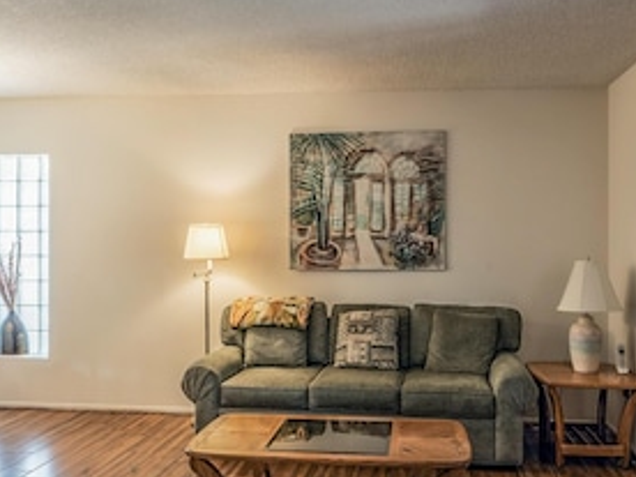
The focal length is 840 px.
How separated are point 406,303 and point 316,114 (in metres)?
1.58

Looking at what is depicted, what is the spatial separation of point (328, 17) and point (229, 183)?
2374 mm

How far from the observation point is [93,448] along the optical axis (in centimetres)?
531

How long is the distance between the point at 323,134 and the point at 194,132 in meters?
1.01

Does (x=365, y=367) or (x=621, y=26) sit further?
(x=365, y=367)

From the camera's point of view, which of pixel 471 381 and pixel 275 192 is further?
pixel 275 192

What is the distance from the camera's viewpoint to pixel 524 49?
17.1ft

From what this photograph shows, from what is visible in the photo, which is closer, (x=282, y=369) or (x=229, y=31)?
(x=229, y=31)

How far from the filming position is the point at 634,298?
5.60 metres

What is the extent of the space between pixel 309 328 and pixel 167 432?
127 centimetres

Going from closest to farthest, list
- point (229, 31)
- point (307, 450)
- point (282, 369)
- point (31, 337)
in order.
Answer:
1. point (307, 450)
2. point (229, 31)
3. point (282, 369)
4. point (31, 337)

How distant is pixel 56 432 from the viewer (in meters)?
5.77

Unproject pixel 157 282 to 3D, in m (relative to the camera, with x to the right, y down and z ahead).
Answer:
(-1.28, 0.35, 6.59)

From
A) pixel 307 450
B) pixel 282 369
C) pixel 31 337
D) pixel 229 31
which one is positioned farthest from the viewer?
pixel 31 337

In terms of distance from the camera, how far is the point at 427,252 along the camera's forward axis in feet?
21.0

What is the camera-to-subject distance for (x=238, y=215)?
6555 millimetres

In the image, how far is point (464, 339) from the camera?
581 cm

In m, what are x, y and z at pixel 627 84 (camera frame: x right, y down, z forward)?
(1.97, -0.98, 5.83)

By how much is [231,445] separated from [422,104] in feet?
11.9

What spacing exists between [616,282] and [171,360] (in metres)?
3.29

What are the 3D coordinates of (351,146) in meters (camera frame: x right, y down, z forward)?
(0.23, -0.68, 6.46)

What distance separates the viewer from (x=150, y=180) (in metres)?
6.62

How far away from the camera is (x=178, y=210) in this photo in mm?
6596
